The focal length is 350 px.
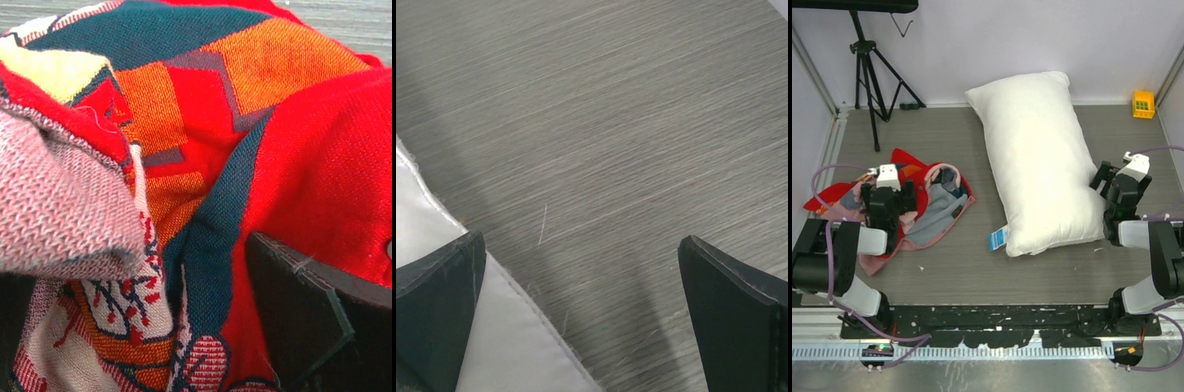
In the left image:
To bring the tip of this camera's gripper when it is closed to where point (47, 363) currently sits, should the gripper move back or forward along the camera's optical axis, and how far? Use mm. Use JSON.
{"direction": "back", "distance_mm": 25}

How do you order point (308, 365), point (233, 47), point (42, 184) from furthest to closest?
point (233, 47) > point (308, 365) > point (42, 184)

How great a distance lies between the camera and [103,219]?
0.259 feet

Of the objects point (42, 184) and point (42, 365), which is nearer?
point (42, 184)

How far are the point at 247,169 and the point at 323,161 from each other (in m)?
0.025

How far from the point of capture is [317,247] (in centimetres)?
13.0

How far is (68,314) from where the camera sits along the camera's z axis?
0.405 ft

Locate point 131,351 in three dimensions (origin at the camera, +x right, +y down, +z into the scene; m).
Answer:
(-0.022, 0.054, 0.120)

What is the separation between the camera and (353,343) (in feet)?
0.254

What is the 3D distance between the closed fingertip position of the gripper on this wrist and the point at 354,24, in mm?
176

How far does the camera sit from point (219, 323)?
12.4cm

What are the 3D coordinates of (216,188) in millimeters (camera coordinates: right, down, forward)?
(7, -3, 132)

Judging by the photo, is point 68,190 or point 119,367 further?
point 119,367

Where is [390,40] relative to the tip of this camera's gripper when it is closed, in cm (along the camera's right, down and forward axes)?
(13.0, -10.6, 6.4)

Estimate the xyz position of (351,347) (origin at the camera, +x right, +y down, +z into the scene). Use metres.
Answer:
(0.032, 0.032, 0.079)

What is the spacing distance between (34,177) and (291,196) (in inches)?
3.62

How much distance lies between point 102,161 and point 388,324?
6.9cm

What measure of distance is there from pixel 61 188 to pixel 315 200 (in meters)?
0.090

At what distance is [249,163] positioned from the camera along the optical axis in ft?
0.427

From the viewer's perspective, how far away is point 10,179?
0.066 metres

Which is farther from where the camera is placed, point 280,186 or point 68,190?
point 280,186

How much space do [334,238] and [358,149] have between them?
0.100 feet

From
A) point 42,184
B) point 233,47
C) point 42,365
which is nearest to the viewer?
point 42,184

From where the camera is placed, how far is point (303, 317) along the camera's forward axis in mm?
101

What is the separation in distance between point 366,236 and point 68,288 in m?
0.103

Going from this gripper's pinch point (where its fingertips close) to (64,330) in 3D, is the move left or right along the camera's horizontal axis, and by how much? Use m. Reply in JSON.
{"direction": "left", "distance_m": 0.025}

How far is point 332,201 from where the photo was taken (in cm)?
12.6
